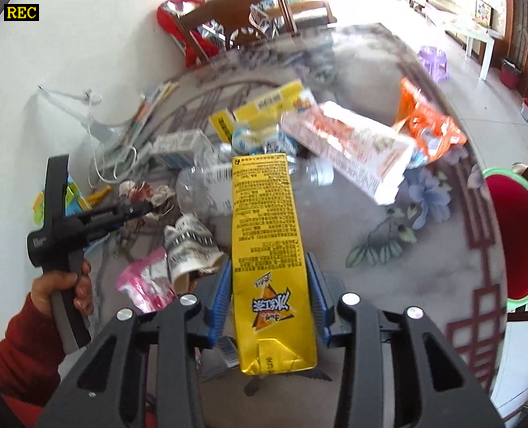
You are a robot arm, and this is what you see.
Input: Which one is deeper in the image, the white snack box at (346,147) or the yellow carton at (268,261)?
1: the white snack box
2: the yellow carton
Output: 1
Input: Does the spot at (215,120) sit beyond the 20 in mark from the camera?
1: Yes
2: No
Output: 2
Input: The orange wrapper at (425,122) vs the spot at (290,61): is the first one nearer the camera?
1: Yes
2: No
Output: 1
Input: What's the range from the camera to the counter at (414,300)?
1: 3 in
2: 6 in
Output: 2
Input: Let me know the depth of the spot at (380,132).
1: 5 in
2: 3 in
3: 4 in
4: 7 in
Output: 4
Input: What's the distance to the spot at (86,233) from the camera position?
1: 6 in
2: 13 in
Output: 1
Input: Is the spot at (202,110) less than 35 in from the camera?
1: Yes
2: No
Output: 1
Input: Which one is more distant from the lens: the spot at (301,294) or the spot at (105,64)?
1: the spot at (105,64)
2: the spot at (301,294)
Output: 1
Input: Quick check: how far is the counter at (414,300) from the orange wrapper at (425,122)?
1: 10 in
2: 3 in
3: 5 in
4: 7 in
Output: 4
